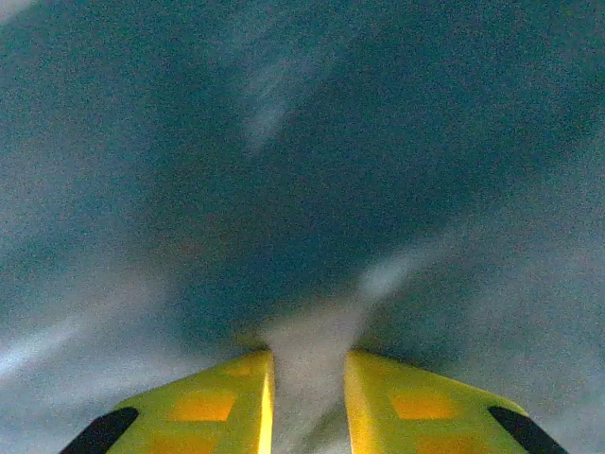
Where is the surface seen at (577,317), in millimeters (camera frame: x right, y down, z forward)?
(60, 19, 81)

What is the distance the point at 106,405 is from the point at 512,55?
5.25 inches

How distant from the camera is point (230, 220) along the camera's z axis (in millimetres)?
72

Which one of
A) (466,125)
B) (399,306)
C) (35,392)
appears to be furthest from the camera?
(35,392)

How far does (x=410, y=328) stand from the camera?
8.6cm

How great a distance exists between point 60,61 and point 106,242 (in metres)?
0.035

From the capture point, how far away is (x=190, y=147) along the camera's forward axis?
64 mm

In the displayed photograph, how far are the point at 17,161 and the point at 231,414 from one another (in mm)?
60

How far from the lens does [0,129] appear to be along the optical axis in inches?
2.55

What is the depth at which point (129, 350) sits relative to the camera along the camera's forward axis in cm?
9.7

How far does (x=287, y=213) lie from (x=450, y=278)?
3.7cm

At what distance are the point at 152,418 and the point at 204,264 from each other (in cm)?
3.0

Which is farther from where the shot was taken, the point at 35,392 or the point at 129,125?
the point at 35,392

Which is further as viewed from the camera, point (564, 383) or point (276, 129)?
point (564, 383)

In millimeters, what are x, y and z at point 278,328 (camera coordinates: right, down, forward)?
(-6, 24, 89)

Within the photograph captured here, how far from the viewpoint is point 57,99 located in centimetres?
6.1

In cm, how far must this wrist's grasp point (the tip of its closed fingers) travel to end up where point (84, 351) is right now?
6.0

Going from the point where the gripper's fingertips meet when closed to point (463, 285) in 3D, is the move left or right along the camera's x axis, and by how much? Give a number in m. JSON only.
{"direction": "right", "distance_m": 0.032}

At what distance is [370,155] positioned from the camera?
0.062 meters

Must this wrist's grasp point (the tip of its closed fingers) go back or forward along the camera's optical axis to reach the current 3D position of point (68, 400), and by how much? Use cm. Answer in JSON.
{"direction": "forward", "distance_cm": 1.8}

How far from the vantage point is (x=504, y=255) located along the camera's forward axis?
0.239ft

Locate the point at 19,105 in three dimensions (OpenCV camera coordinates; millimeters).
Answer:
(-48, -21, 62)

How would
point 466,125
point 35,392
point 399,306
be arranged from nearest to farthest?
1. point 466,125
2. point 399,306
3. point 35,392

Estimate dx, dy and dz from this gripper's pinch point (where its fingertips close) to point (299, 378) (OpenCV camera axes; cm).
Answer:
(-0.3, 0.6, 0.8)

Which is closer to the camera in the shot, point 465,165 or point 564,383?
point 465,165

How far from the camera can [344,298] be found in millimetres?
82

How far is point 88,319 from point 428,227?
8.3 cm
